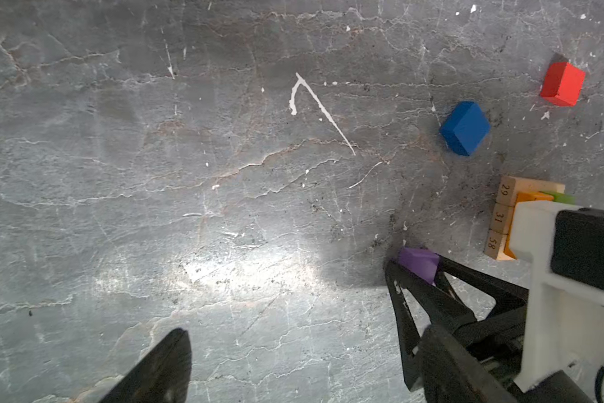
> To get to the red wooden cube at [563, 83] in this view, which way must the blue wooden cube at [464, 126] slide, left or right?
Right.
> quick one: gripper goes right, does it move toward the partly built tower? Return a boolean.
True
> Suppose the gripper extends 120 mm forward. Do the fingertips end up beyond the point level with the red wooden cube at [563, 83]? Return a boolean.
False
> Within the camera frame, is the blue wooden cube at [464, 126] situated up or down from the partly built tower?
Up.
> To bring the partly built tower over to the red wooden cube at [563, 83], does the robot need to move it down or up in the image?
Up.
